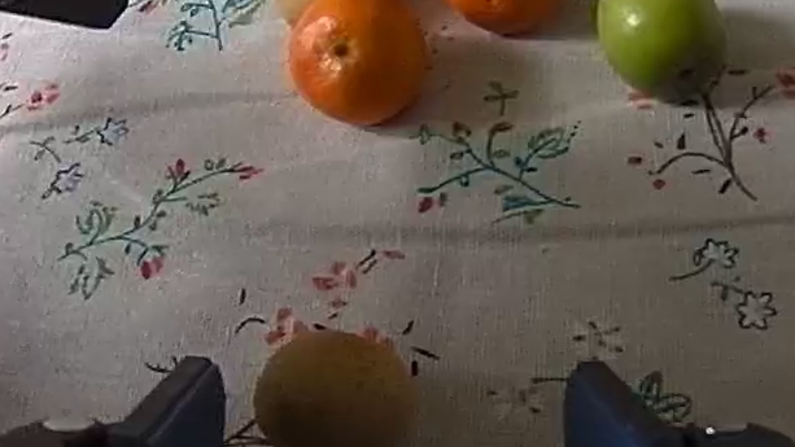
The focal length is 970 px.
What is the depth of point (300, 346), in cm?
15.1
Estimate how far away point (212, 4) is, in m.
0.27
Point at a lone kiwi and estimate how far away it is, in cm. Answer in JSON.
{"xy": [333, 401], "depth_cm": 14.6}
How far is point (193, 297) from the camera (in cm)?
21.3
